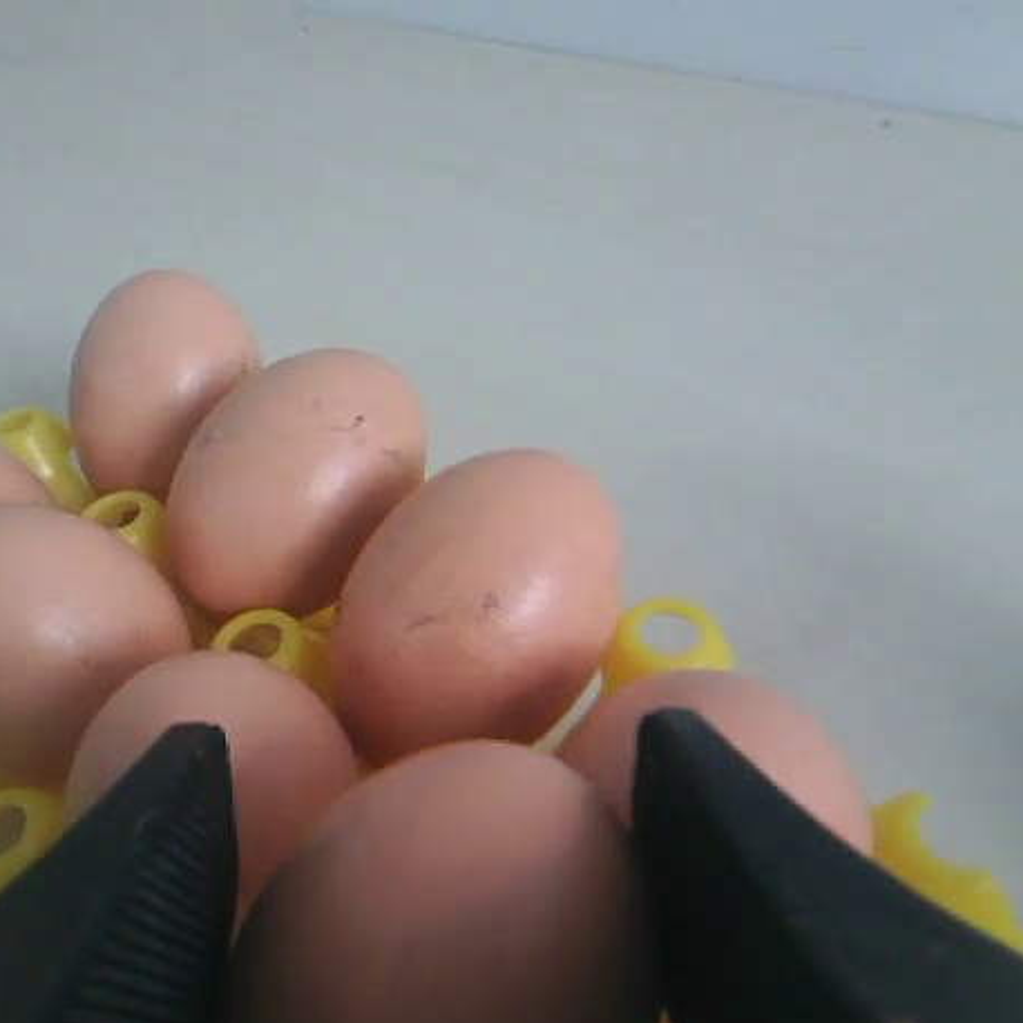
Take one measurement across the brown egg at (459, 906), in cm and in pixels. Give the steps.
Real size ≈ 3.6 cm
Edge pixels: (255, 906), (644, 906)
Size in pixels = 644 - 255 = 389 px
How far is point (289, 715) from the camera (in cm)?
14.9
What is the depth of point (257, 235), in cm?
37.5
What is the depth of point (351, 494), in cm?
19.2
